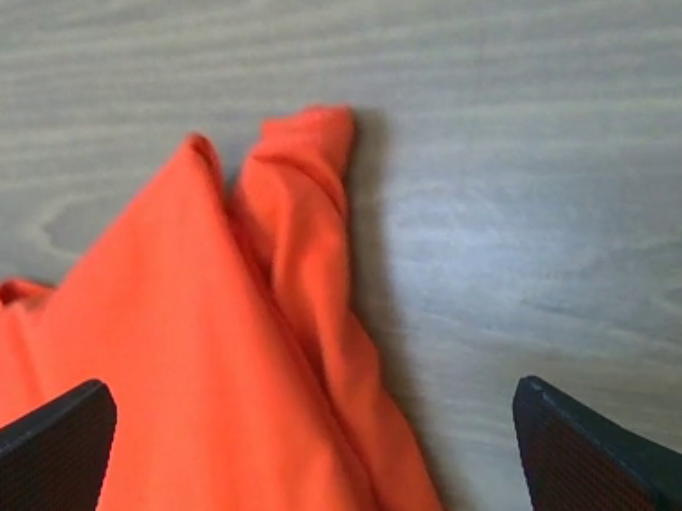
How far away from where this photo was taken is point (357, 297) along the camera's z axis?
0.254 metres

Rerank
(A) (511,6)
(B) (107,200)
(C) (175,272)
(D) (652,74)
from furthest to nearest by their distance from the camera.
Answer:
(B) (107,200)
(C) (175,272)
(A) (511,6)
(D) (652,74)

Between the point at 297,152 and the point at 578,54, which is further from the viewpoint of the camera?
the point at 297,152

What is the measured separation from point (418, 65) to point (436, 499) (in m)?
0.145

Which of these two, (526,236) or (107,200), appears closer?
(526,236)

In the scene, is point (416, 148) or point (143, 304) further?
point (143, 304)

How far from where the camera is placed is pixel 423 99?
0.241m

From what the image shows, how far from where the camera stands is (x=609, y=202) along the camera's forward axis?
209mm

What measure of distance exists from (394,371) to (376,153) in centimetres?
7.6

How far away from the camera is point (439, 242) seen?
0.237 meters

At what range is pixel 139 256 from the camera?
0.268m

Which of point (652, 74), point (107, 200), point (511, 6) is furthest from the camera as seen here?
point (107, 200)

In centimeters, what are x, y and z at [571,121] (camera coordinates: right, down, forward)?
(6.9, -4.0, 21.5)

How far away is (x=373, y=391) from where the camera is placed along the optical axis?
0.231 meters

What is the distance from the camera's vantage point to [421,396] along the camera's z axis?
240 mm

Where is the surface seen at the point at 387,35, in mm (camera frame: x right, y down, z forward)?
(16, -76, 248)

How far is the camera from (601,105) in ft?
0.692

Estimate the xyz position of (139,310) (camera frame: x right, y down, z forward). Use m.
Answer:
(-0.076, 0.021, 0.265)

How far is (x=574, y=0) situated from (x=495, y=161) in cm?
5.2

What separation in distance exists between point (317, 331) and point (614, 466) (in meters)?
0.147

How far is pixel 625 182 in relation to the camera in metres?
0.207

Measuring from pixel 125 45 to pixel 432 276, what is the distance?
178 millimetres

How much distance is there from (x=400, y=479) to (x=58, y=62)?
253 mm
